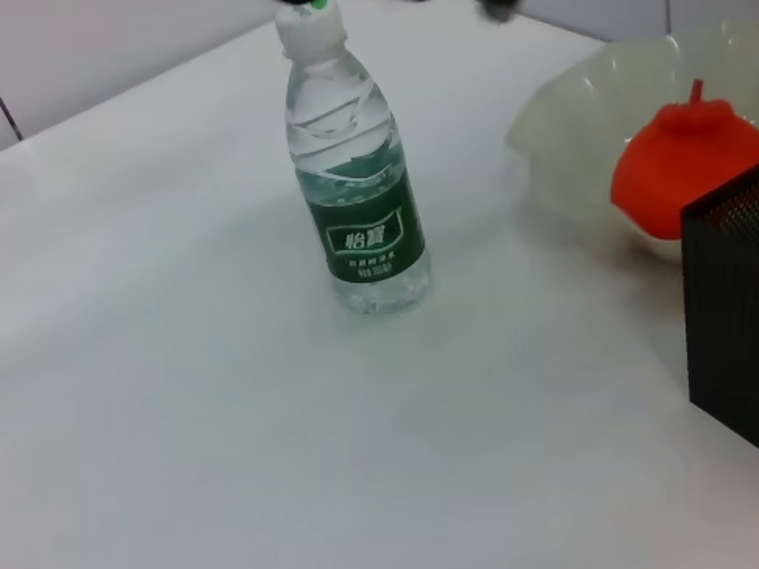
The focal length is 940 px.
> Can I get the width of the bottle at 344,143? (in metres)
Just about 0.057 metres.
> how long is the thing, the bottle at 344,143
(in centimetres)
About 17.7 centimetres.
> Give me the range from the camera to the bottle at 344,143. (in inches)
19.2 inches, roughly.
